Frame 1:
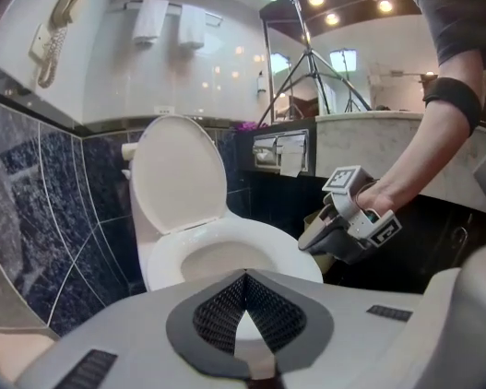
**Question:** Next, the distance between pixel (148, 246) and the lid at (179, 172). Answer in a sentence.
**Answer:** That's roughly 28.9 centimeters.

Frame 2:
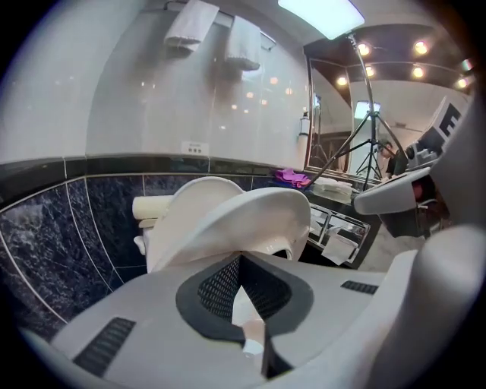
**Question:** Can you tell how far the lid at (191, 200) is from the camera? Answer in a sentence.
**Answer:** The camera is 24.9 centimeters from the lid at (191, 200).

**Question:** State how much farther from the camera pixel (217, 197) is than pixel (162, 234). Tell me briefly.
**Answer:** Something like 7.5 centimeters.

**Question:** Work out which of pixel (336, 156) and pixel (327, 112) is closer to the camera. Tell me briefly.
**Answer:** Looks like pixel (336, 156).

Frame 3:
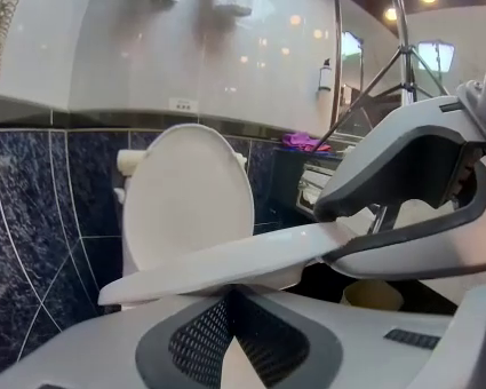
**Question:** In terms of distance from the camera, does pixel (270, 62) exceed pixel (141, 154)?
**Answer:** yes

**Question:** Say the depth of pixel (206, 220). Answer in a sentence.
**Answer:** It's about 46.5 centimeters away.

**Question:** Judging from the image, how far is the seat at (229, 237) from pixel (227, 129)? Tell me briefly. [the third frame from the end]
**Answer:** Approximately 66.0 centimeters.

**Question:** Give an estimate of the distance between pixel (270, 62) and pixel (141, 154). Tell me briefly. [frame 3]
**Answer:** ~63.3 centimeters

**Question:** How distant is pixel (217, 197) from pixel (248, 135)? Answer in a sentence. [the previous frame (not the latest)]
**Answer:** It comes to 35.8 centimeters.

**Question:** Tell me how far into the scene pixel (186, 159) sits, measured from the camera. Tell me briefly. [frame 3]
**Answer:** Looks like 43.2 centimeters.

